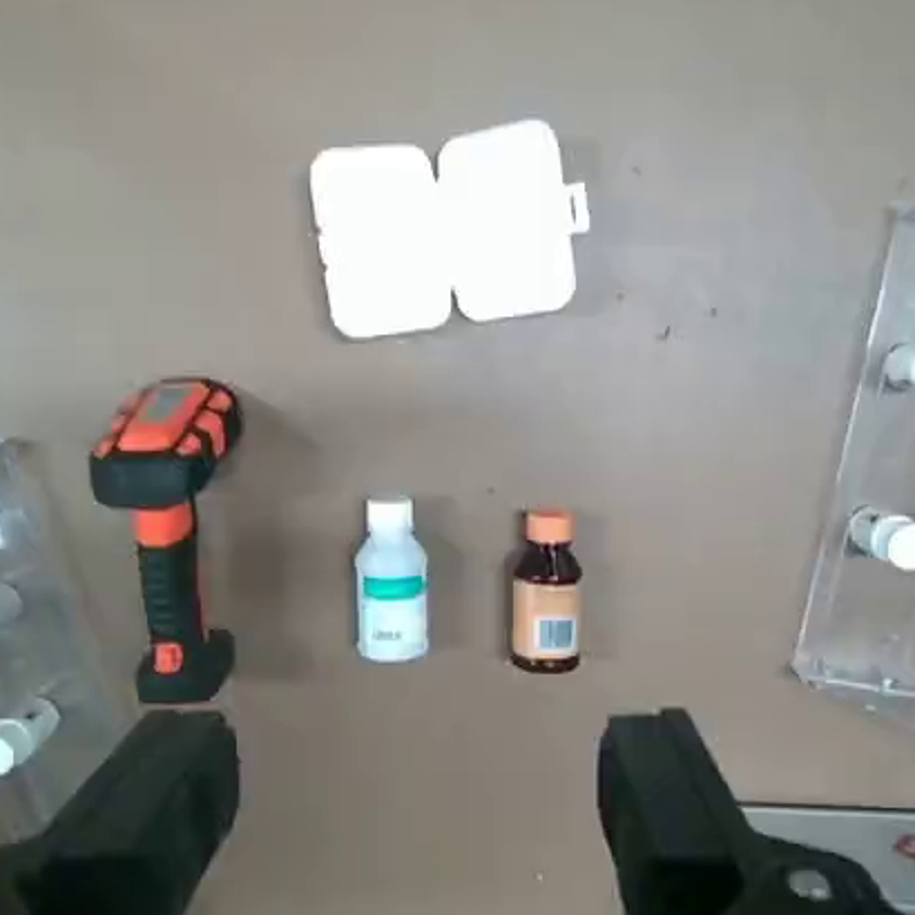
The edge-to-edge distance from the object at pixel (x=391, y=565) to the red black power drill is 7.5 centimeters.
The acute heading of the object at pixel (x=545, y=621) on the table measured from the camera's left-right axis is 88 degrees.
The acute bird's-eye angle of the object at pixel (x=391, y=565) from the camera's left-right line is 89 degrees.
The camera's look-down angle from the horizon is 82 degrees.
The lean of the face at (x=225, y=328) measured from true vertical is 90 degrees.
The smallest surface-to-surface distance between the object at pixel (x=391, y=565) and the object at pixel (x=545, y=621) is 5.3 centimeters.
